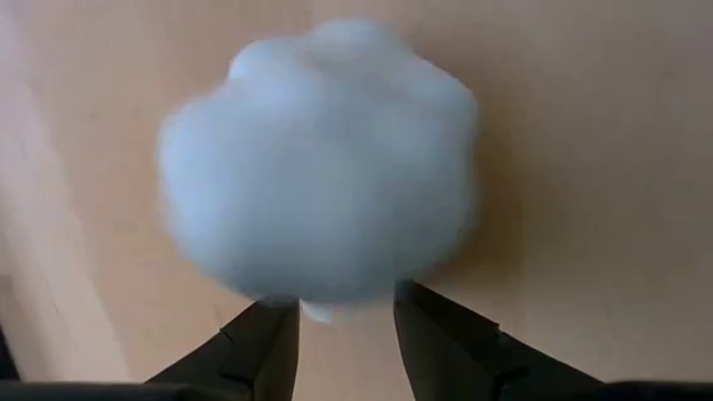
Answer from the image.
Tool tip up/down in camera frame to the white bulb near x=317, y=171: Up
